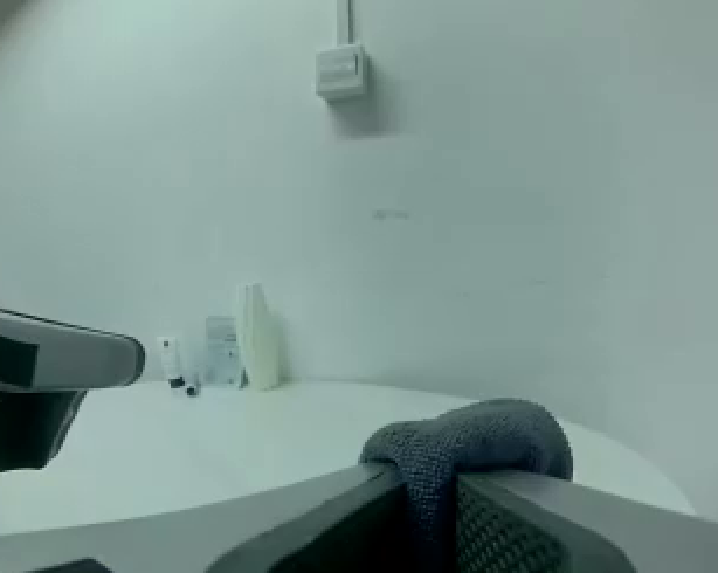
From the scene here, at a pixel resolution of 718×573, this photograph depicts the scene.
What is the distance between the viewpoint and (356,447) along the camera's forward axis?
46.7 centimetres

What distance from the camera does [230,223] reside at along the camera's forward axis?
0.744 metres

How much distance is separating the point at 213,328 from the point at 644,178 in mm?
920

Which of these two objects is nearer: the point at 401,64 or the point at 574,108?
the point at 574,108

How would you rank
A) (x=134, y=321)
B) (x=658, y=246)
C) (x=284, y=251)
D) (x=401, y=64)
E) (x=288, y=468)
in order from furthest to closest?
(x=134, y=321)
(x=284, y=251)
(x=401, y=64)
(x=658, y=246)
(x=288, y=468)

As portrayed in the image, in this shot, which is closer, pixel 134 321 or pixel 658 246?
pixel 658 246

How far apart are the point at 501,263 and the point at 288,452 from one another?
1.507 ft

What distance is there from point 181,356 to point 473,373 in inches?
25.79

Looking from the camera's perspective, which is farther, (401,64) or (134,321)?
(134,321)

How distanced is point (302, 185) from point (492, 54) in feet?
1.403

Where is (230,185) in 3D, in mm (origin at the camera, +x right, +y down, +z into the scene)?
(-274, -209, 733)

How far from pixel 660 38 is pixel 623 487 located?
75.9 centimetres

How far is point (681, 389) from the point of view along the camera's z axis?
0.492 meters

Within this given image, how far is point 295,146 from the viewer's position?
2.213 ft

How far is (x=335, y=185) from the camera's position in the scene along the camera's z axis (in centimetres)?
66.0

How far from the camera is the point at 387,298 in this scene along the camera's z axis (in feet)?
2.157

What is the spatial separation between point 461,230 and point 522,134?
0.202 meters

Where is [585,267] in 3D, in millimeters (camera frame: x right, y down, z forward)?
(394, -35, 534)

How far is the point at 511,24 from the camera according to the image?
515 mm

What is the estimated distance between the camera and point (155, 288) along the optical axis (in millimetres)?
840

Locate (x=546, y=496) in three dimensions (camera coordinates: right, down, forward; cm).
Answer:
(4.5, 5.3, 7.1)

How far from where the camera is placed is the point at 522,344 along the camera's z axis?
0.587 metres

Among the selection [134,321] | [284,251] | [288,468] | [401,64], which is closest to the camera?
[288,468]
